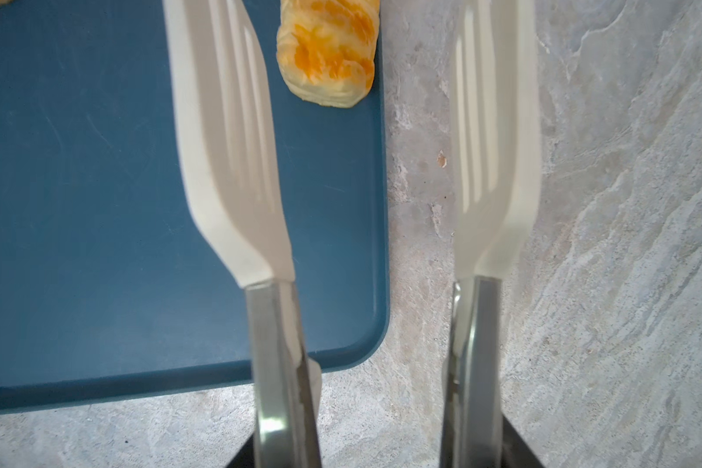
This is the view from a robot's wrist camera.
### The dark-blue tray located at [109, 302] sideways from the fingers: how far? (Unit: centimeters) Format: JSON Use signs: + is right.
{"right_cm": -16.6}

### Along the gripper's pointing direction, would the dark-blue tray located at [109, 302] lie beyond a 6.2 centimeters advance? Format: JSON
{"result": true}

